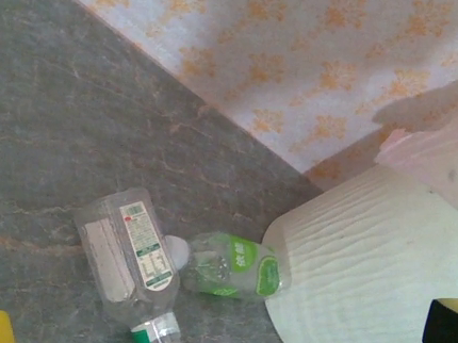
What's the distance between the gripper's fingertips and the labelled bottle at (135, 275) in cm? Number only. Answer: 26.1
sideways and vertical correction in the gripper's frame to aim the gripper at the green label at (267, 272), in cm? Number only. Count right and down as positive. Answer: (5.5, 22.9)
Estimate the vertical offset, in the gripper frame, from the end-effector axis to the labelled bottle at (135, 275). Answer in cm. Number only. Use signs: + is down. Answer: 15.6
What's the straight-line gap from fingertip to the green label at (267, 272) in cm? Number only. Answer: 37.4
